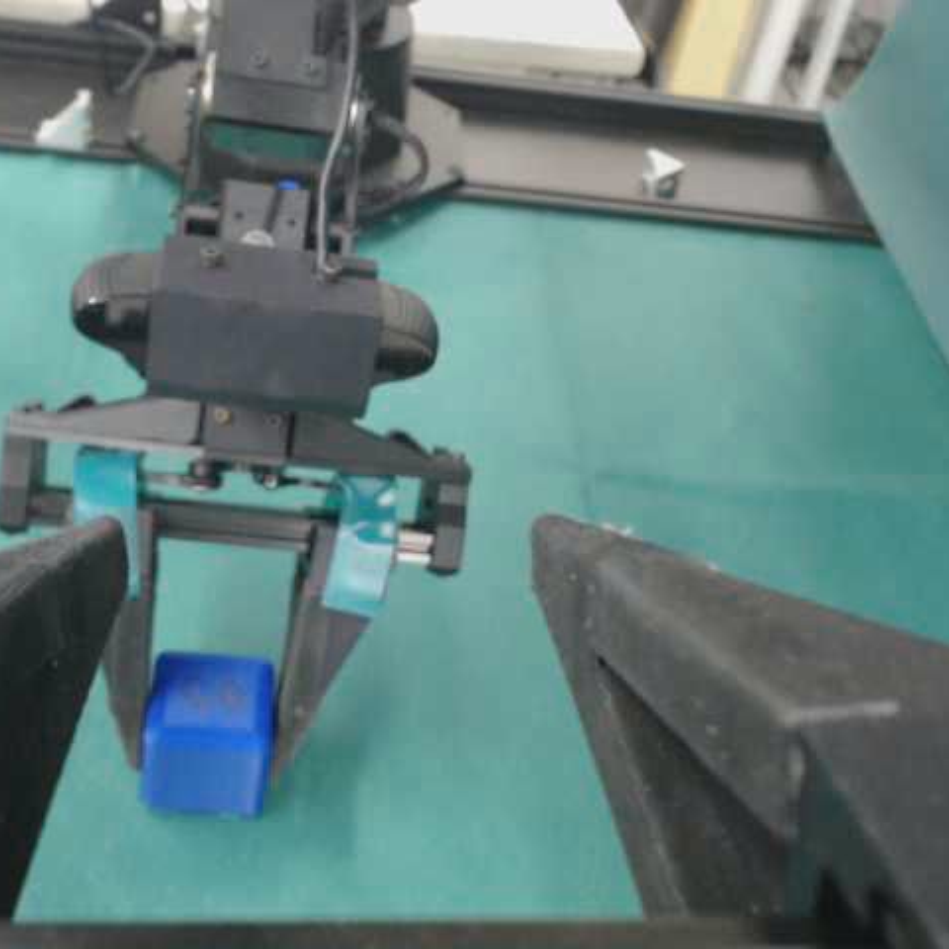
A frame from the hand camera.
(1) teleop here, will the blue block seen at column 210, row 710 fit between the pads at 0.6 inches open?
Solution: No
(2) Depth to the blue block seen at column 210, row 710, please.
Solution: 15 inches
